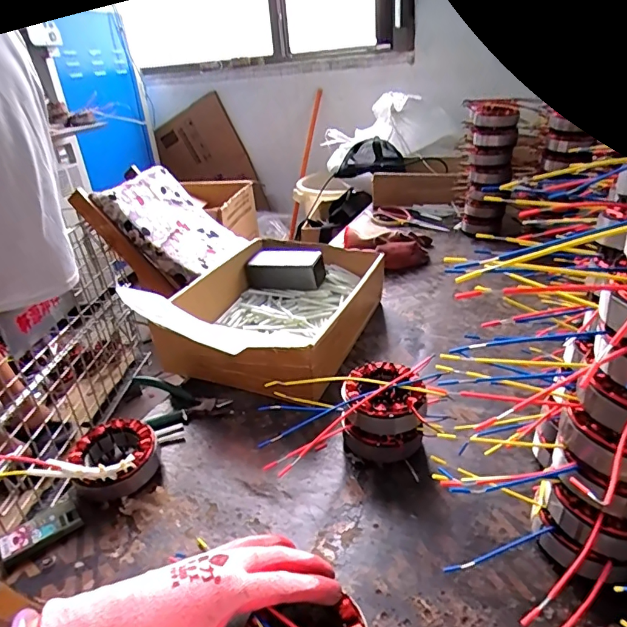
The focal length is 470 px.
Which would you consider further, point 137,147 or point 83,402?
point 137,147

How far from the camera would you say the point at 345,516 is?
1.449 feet

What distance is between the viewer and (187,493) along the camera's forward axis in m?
0.474

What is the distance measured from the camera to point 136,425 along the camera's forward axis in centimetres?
51.0

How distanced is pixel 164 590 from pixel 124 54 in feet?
7.119

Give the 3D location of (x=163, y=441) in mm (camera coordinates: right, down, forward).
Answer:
(-171, 146, 532)

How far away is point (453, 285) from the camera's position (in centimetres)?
83.1

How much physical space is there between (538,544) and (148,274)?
3.993ft

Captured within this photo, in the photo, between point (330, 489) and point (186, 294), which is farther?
point (186, 294)

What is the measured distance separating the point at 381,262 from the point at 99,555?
21.42 inches

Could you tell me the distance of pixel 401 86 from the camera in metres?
1.807

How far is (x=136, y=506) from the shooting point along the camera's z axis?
1.519 ft

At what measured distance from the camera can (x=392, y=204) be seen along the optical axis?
48.47 inches

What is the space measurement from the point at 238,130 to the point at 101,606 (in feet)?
6.852

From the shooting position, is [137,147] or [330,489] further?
[137,147]

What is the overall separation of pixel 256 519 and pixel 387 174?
3.181 ft

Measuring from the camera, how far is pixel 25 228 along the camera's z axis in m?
0.724

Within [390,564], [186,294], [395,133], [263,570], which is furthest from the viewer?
[395,133]

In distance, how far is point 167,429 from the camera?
1.799 feet

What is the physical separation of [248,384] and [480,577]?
1.051 ft

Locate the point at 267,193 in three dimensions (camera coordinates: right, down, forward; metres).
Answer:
(-0.230, -0.597, 2.316)

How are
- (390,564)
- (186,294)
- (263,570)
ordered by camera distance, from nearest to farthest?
1. (263,570)
2. (390,564)
3. (186,294)

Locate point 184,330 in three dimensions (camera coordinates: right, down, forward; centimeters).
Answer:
(-16.1, 2.2, 58.5)
